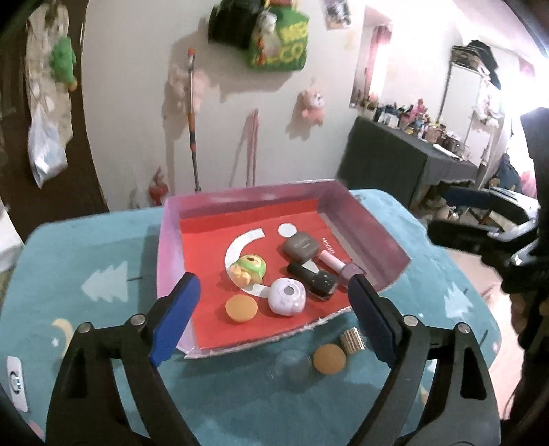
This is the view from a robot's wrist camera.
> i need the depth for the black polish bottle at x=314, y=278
27.5 centimetres
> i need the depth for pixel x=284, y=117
123.3 centimetres
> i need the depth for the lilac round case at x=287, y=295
24.4 centimetres
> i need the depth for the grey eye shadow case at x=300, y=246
32.1 centimetres
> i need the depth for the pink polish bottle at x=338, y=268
29.6 centimetres
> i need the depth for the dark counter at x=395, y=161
111.4 centimetres
